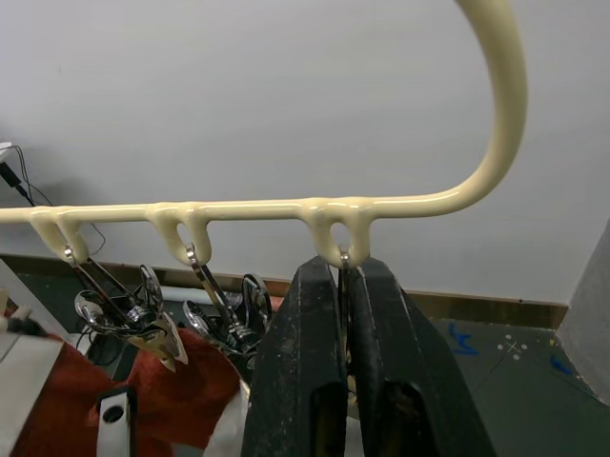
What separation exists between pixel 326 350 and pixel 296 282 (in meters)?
0.023

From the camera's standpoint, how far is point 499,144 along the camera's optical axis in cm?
7.1

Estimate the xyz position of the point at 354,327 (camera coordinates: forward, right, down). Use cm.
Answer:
(7.5, 1.0, 2.1)

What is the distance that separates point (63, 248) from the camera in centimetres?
11.2

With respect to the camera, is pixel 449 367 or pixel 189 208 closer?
pixel 449 367

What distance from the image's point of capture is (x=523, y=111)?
70 millimetres

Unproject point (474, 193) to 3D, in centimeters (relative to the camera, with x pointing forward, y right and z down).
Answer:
(7.4, 3.4, -0.6)

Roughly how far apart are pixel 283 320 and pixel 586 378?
1.171 m

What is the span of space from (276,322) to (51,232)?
0.080 meters

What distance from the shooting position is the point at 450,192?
0.077 metres

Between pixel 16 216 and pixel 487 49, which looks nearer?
pixel 487 49

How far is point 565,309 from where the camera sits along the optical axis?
39.69 inches

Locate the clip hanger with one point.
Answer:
(287, 208)

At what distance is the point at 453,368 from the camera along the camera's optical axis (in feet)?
0.206

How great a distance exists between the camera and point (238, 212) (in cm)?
9.3

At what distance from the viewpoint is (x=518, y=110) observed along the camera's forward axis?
69mm
